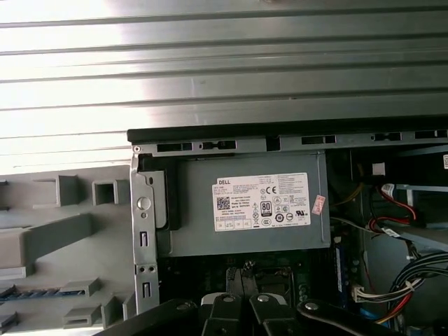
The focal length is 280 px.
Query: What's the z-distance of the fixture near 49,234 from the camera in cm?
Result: The range from the camera to the fixture near 49,234 is 27.3 centimetres.
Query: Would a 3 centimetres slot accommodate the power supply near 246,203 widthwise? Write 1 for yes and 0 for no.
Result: 0
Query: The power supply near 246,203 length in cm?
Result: The overall length of the power supply near 246,203 works out to 13.7 centimetres.
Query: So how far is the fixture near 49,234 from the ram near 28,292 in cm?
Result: The distance of the fixture near 49,234 from the ram near 28,292 is about 15.3 centimetres.
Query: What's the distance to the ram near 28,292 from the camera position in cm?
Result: The ram near 28,292 has a depth from the camera of 35.9 centimetres.
